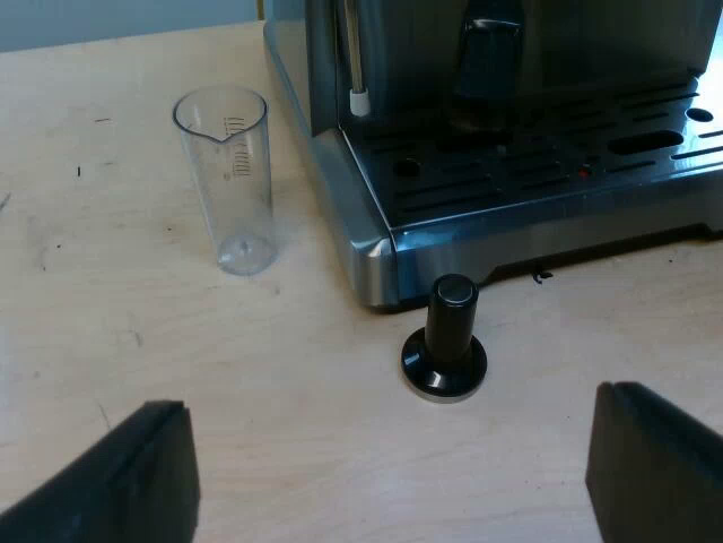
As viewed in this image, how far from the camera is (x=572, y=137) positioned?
46.6 centimetres

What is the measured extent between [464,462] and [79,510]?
0.983 feet

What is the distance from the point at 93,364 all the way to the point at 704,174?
39.3cm

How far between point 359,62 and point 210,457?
243 mm

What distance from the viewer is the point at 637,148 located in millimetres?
473

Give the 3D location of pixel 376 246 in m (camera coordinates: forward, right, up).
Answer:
(0.395, 0.004, 0.025)

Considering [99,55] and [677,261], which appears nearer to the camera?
[677,261]

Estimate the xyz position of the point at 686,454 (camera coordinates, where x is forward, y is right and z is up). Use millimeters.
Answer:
(89, 41, -21)

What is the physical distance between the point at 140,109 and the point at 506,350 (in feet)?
1.216

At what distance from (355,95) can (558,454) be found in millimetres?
243

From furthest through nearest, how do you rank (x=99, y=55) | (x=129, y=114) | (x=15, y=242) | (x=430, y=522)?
(x=99, y=55), (x=129, y=114), (x=15, y=242), (x=430, y=522)

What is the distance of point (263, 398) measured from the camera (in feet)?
1.264

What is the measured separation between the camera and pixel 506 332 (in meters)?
0.421

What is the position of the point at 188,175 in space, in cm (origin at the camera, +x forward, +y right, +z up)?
(51.8, -13.7, 8.5)

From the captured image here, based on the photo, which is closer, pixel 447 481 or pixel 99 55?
pixel 447 481

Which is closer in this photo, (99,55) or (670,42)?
(670,42)

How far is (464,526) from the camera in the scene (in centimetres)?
33.7

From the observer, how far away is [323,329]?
41.9 centimetres

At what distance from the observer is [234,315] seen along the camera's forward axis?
0.426 m

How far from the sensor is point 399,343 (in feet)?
1.356

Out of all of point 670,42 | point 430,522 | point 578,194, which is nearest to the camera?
point 430,522

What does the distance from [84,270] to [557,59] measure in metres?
0.352

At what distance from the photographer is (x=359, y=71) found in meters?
0.418
